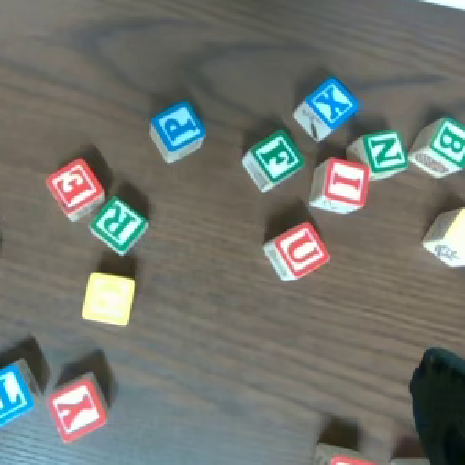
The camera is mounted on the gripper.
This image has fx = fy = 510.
How wide do my fingers need to spread to hold the yellow block at (x=109, y=300)? Give it in metres.
Answer:
~0.031 meters
How wide do my fingers need to spread to hold the green-edged block at (x=118, y=225)? Give it in metres.
Answer:
~0.033 meters
